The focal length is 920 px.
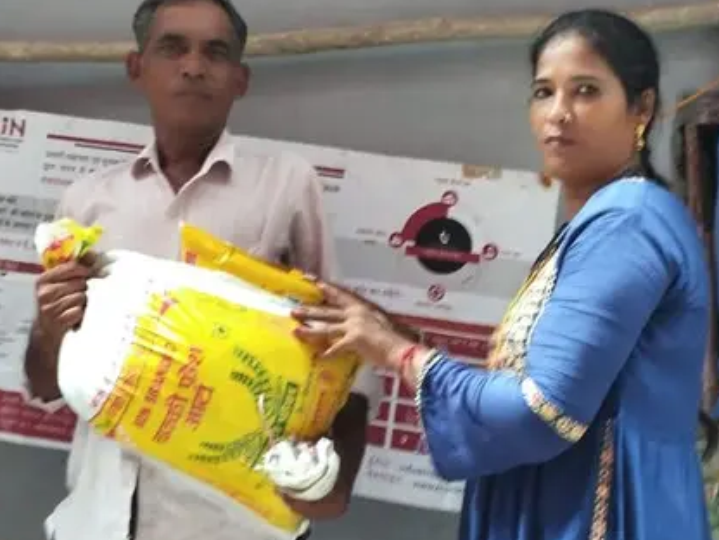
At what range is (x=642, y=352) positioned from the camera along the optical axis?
3.28 ft

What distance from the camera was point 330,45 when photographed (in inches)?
71.6

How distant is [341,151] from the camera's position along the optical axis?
178 cm

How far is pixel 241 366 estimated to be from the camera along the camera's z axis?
1116 mm

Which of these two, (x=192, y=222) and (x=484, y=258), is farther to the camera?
(x=484, y=258)

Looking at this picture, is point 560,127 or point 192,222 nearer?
point 560,127

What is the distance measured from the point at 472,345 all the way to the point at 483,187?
0.30 metres

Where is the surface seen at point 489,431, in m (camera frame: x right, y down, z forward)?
(0.14, 0.17, 0.97)

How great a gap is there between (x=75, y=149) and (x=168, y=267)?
764mm

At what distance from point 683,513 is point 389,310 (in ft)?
2.75

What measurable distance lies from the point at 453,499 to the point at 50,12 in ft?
4.26

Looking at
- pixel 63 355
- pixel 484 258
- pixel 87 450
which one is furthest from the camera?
pixel 484 258

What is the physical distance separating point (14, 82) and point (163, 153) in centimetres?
64

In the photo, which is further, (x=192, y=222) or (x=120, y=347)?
(x=192, y=222)

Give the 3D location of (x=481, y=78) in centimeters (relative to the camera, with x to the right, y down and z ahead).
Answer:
(25, -39, 184)

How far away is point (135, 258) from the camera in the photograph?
120 cm

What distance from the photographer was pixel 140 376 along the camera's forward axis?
1.11 meters

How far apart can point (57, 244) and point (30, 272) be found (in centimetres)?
65

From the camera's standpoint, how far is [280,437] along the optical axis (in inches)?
45.1

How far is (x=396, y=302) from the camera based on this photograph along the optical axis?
69.7 inches

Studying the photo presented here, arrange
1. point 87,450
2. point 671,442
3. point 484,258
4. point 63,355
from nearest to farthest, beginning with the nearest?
point 671,442 < point 63,355 < point 87,450 < point 484,258

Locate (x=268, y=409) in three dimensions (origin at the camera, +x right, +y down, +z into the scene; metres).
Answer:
(-0.11, 0.17, 1.13)

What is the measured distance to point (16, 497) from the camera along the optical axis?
77.0 inches
